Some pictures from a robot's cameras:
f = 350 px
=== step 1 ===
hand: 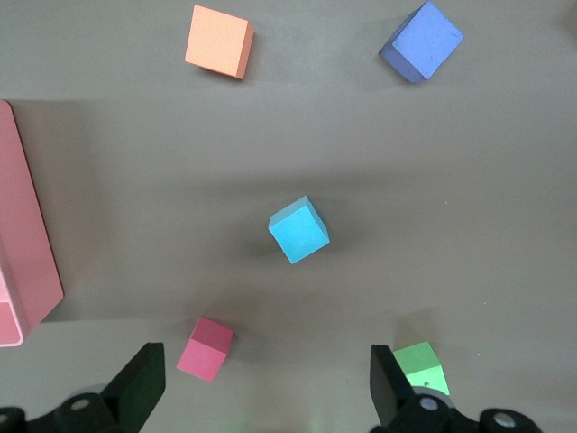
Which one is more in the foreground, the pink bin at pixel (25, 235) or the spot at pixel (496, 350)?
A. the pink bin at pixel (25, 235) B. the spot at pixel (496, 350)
A
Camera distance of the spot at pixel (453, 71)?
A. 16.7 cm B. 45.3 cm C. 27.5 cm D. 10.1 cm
B
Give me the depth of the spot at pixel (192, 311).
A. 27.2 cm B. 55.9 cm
B
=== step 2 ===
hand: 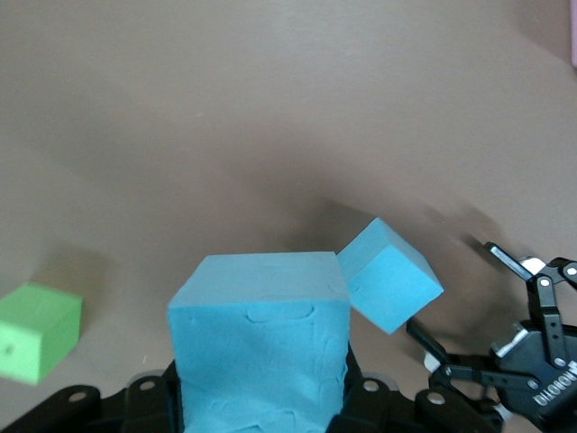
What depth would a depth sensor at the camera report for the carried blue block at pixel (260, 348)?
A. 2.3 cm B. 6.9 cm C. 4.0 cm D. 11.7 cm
D
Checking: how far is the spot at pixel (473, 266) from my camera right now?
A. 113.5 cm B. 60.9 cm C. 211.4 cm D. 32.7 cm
D
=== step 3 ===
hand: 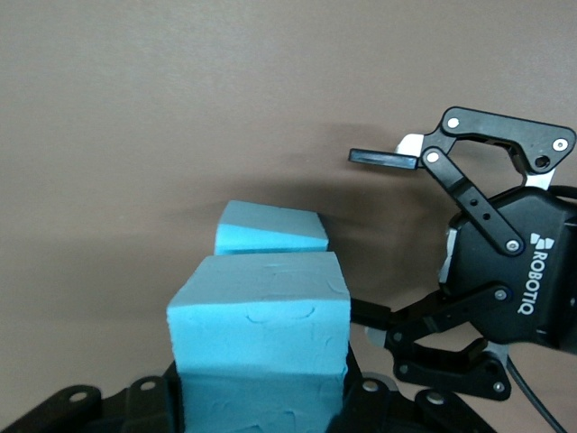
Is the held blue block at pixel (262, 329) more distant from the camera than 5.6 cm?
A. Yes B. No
A
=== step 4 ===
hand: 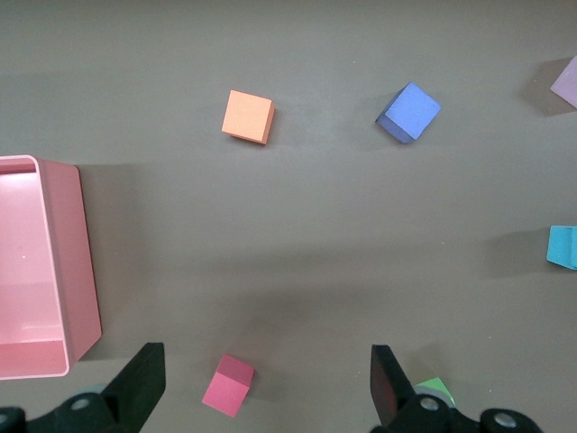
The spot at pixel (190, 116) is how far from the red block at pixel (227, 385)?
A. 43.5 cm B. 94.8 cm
A
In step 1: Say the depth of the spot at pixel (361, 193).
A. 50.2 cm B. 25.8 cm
A
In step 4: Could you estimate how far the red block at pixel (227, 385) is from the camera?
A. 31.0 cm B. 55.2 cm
B
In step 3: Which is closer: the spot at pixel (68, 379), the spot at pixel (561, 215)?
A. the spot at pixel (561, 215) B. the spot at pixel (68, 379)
A
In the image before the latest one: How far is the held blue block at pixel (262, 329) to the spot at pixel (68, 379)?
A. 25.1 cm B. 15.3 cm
A
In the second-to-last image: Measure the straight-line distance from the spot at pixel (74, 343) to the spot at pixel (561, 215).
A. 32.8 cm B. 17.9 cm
A
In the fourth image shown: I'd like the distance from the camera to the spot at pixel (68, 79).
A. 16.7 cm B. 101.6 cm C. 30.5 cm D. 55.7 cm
D
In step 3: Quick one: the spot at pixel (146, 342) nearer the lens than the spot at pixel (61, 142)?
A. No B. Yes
A
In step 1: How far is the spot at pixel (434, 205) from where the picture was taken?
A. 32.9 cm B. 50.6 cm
B
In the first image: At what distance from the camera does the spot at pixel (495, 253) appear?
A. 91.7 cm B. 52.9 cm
B
